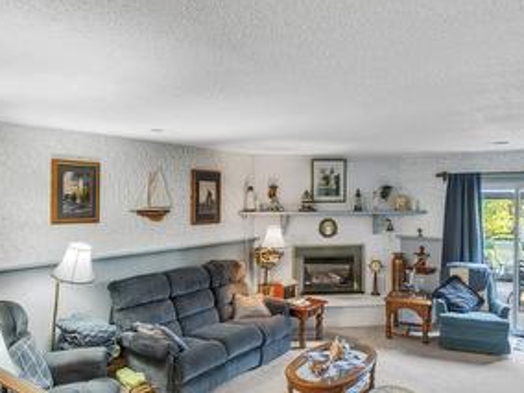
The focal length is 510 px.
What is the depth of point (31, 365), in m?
3.36
